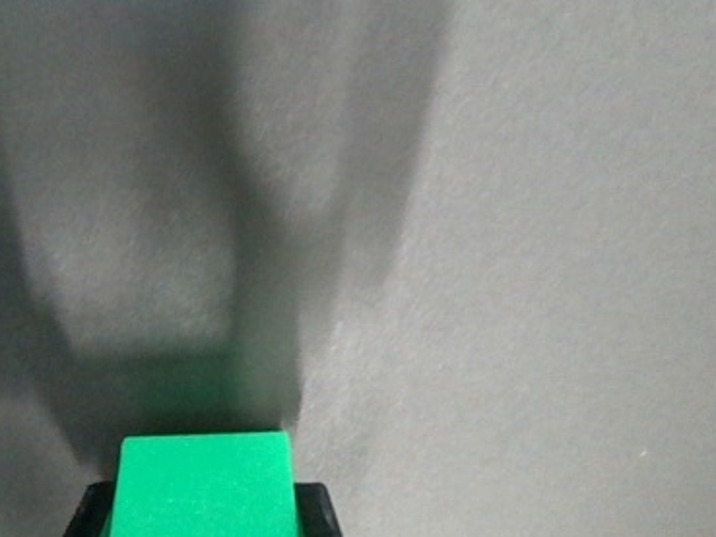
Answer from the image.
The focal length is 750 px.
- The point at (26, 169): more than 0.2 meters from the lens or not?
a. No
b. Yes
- a
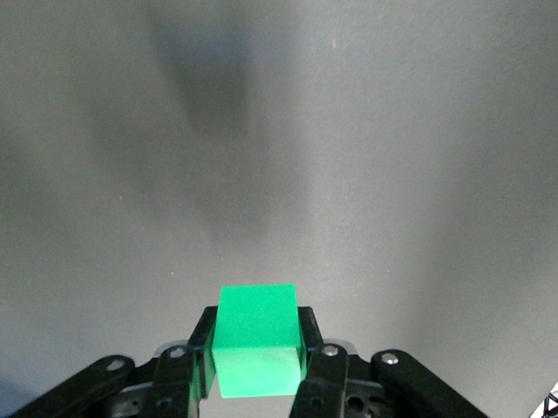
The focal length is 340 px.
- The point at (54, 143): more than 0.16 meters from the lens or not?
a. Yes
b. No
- a
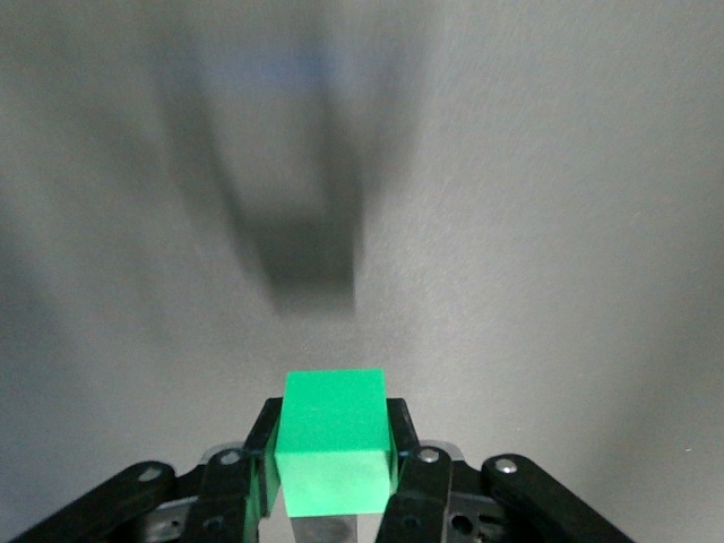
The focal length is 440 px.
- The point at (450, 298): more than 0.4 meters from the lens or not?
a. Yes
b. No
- b
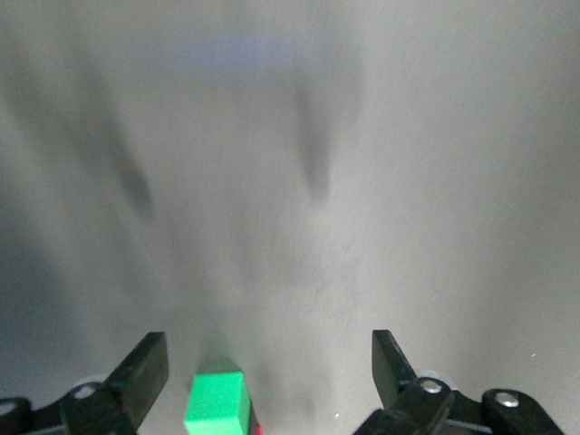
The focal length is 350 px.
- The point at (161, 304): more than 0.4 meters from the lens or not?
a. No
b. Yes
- a
